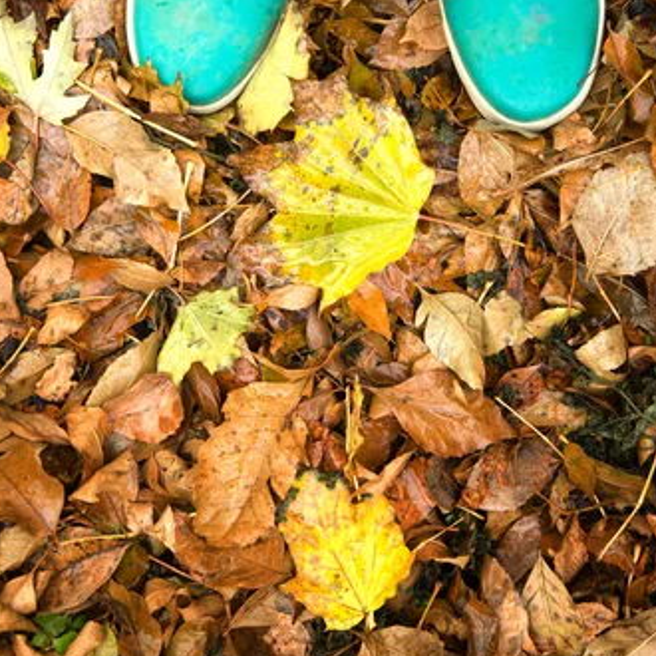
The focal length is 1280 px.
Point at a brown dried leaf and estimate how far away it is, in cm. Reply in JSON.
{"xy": [247, 464], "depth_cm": 80.0}
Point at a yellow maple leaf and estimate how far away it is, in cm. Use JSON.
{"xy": [342, 189], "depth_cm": 80.1}
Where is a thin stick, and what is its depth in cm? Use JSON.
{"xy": [643, 492], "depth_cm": 79.4}
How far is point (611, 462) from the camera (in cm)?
81.3
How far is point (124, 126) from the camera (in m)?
0.83
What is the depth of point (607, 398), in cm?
81.8
